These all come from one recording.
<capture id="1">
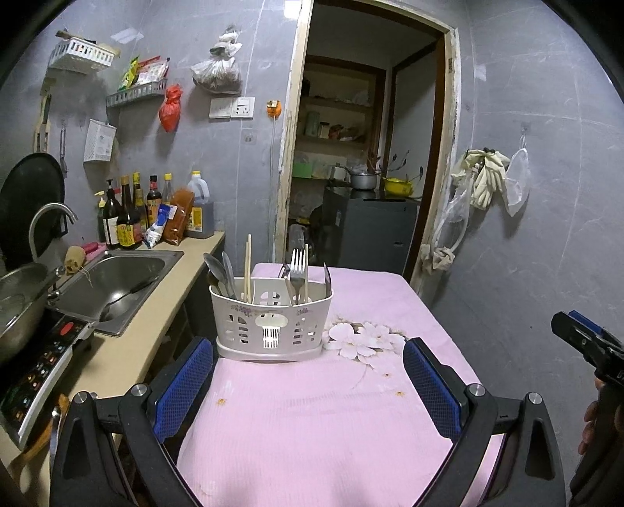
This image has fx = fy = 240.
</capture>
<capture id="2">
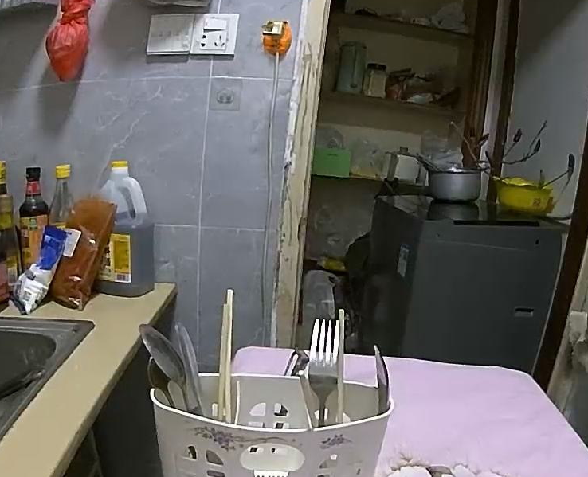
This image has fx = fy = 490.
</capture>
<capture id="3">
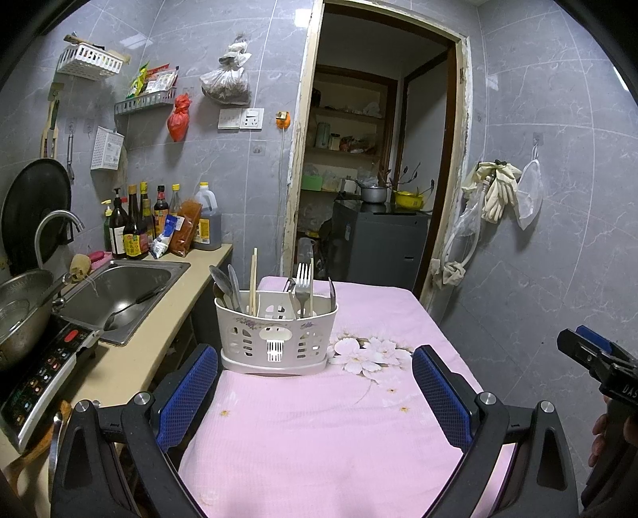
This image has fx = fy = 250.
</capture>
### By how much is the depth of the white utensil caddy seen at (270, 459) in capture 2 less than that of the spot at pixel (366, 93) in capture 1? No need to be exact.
141 cm

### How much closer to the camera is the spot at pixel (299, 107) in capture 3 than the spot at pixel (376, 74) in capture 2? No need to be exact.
142 cm

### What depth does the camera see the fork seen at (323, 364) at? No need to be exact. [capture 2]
39 cm

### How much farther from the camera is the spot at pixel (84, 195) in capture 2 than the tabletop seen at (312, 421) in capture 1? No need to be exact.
67 cm

